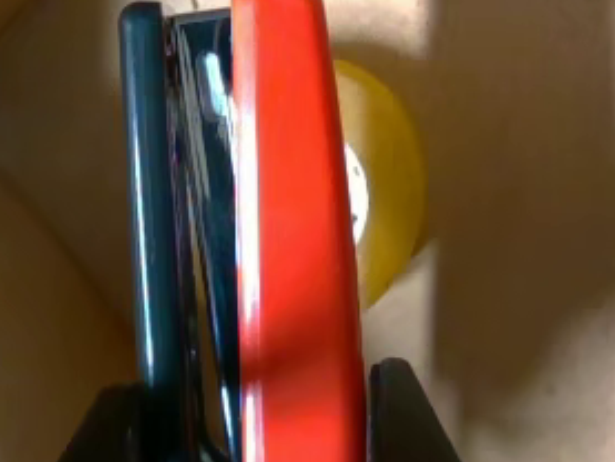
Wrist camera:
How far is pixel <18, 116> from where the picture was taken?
~169 mm
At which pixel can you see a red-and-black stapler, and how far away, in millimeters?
<274, 221>, 69 mm
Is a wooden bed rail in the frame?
No
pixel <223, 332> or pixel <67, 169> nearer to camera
Pixel <223, 332>
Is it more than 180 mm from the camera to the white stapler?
Not in this picture
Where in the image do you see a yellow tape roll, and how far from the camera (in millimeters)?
<391, 187>, 140 mm
